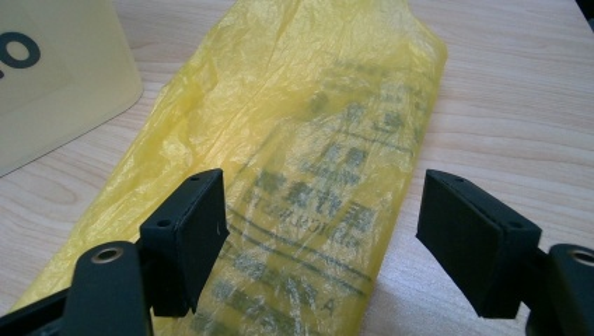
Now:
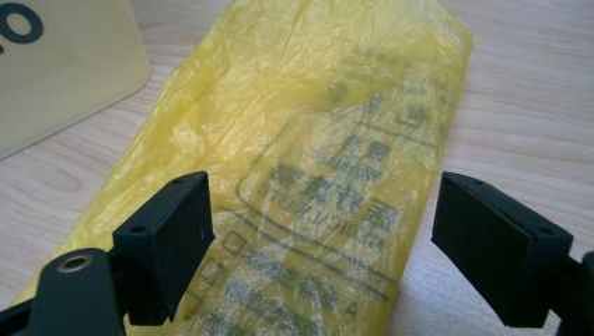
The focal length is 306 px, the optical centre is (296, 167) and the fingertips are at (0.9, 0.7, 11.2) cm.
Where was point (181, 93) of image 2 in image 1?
[170, 108]
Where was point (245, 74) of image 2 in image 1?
[231, 89]
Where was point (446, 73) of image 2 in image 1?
[420, 81]
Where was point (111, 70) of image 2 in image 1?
[105, 89]
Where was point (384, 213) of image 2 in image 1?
[360, 214]
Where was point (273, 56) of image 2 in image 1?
[258, 71]
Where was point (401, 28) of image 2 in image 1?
[378, 40]
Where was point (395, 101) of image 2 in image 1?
[372, 109]
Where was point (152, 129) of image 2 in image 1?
[142, 143]
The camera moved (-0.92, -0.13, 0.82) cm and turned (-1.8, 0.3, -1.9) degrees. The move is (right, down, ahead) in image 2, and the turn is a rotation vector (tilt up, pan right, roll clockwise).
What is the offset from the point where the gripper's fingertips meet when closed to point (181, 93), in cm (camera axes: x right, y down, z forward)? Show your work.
Match in image 1: (170, 108)
Lens distortion: small
With the camera's turn undone = (170, 108) rotated by (1.8, -0.3, 1.9) degrees = (169, 94)
Parallax in x = 169 - 181 = -12 px
Pixels from centre = 169 - 296 = -127 px
Depth = (focal length * move right - pixels from centre * move ahead) / parallax = (306 * (-0.92) - (-127) * 0.82) / (-12) = (-281.52 - (-104.14)) / (-12) = -177.38 / (-12) = 14.8 cm
Right of the camera = (x - centre x) * depth / focal length = (181 - 296) * 14.8 / 306 = -5.6 cm
Down from the camera = (y - centre y) * depth / focal length = (93 - 167) * 14.8 / 306 = -3.6 cm
Offset = (right, down, depth) - fingertips = (-5.6, -3.6, 14.8) - (0.9, 0.7, 11.2) = (-6.5, -4.3, 3.6) cm
If I closed now, would that point be between the fingertips? no
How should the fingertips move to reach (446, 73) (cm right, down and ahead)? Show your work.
Match in image 1: (420, 81)
Lens distortion: small
With the camera's turn undone = (420, 81) rotated by (1.8, -0.3, 1.9) degrees = (422, 75)
Parallax in x = 422 - 446 = -24 px
Pixels from centre = 422 - 296 = 126 px
Depth = (focal length * move right - pixels from centre * move ahead) / parallax = (306 * (-0.92) - 126 * 0.82) / (-24) = (-281.52 - 103.32) / (-24) = -384.84 / (-24) = 16.0 cm
Right of the camera = (x - centre x) * depth / focal length = (446 - 296) * 16.0 / 306 = 7.8 cm
Down from the camera = (y - centre y) * depth / focal length = (73 - 167) * 16.0 / 306 = -4.9 cm
Offset = (right, down, depth) - fingertips = (7.8, -4.9, 16.0) - (0.9, 0.7, 11.2) = (6.9, -5.6, 4.8) cm
If I closed now, would that point be between the fingertips? no
